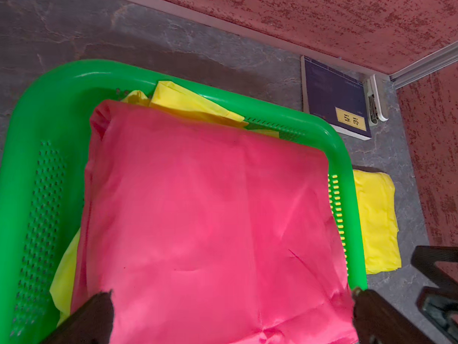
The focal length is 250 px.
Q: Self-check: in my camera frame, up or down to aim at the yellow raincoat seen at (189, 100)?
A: up
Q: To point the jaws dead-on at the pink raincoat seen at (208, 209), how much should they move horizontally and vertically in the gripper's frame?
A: 0.02 metres to the left, then 0.05 metres down
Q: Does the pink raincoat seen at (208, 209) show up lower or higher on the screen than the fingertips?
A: higher
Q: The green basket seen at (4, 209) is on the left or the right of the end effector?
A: left
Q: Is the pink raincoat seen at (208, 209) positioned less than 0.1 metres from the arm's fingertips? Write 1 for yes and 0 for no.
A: 0
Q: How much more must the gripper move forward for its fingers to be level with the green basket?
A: around 0.07 metres
